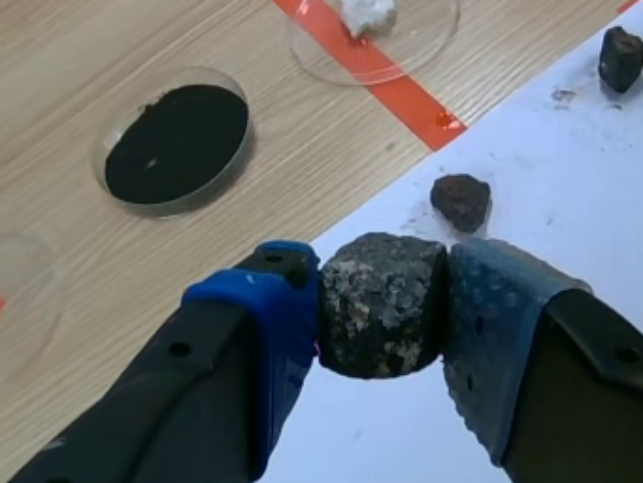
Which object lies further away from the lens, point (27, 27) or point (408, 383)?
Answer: point (27, 27)
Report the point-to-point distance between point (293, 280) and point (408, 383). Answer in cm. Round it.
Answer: 18 cm
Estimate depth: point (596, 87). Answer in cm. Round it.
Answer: 35 cm
